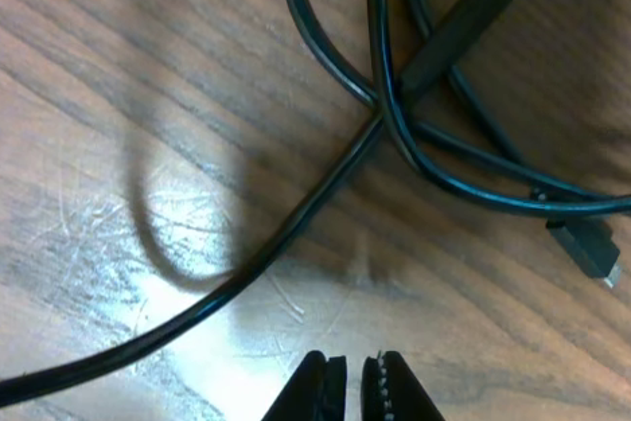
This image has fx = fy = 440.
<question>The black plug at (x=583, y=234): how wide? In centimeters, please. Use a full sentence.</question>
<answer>The true width of the black plug at (x=583, y=234) is 1.4 centimeters.</answer>
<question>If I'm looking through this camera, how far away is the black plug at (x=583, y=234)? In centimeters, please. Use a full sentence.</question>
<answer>Seen from the camera, the black plug at (x=583, y=234) lies at a depth of 11.8 centimeters.</answer>
